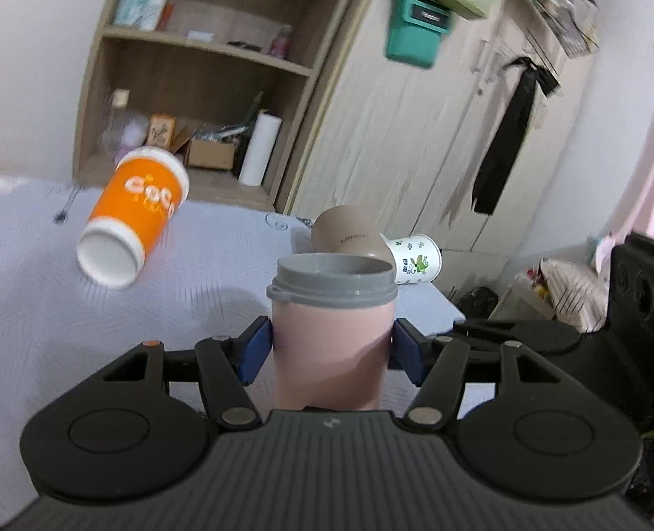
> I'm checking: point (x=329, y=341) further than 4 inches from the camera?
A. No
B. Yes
B. Yes
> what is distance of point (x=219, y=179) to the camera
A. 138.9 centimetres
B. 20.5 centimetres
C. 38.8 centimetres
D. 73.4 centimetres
D. 73.4 centimetres
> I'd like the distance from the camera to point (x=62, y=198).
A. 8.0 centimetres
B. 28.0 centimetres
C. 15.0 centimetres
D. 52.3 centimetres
B. 28.0 centimetres
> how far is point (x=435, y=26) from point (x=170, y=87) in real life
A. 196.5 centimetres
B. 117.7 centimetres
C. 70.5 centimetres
C. 70.5 centimetres
